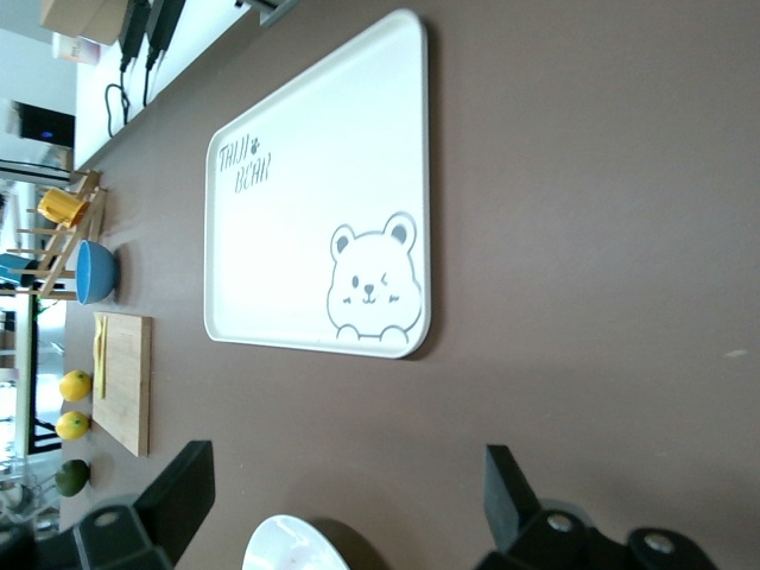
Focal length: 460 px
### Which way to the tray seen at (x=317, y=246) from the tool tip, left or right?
left

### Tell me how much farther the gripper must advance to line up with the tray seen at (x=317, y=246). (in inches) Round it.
11 in

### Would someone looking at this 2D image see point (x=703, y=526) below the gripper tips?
yes

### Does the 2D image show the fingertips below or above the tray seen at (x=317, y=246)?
below

